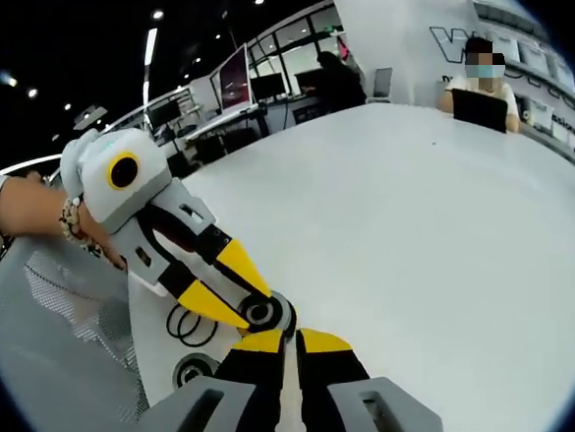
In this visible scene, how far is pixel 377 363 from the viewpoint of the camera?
97 millimetres

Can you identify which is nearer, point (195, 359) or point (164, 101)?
point (195, 359)

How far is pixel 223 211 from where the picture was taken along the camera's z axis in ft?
1.00

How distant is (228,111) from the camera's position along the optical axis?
78.2cm

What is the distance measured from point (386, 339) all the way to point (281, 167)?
33.6 centimetres

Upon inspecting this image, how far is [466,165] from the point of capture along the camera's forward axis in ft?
0.83

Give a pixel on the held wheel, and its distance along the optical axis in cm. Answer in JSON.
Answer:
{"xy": [269, 314], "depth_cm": 12.8}

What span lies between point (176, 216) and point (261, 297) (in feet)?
0.29

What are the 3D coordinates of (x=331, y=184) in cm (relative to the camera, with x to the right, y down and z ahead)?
(6.3, -4.5, 29.0)

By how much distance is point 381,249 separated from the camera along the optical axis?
173 millimetres

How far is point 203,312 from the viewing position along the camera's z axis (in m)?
0.12

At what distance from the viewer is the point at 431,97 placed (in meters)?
1.61

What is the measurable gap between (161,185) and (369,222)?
19.8 cm

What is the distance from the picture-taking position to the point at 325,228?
0.707 feet

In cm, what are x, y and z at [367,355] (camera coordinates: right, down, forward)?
(5.1, 8.9, 10.4)

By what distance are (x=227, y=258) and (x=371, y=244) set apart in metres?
0.13

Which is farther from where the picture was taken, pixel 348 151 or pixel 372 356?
pixel 348 151

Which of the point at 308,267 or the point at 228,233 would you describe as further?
the point at 228,233
